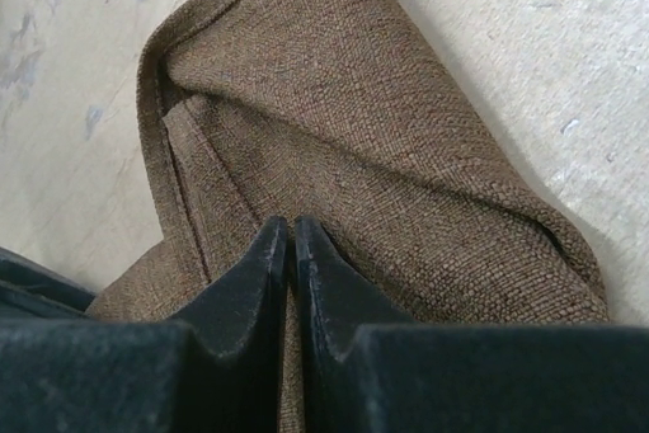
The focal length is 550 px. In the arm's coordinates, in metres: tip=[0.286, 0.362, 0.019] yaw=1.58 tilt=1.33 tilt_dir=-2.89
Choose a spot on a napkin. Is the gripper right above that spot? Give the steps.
Napkin: at (346, 137)
Where the gripper would land: (317, 233)
Offset right in the picture ≈ 0.026 m
Offset up in the picture ≈ 0.016 m
Picture right, in the arm's axes = (cos(yaw), sin(yaw)) = (cos(1.58), sin(1.58)) = (-0.009, 1.000)
Picture up, in the arm's axes = (-sin(yaw), cos(yaw)) = (-1.000, -0.009)
Move = offset right × picture right + offset up × picture up = 0.026 × (-0.009, 1.000) + 0.016 × (-1.000, -0.009) = (-0.016, 0.026) m
Target = tip + move = (0.286, 0.362) + (-0.016, 0.026) = (0.270, 0.388) m
Distance to move = √((-0.016)² + 0.026²) = 0.031 m
Lined up (within 0.02 m)? 0.031 ≥ 0.02, so no
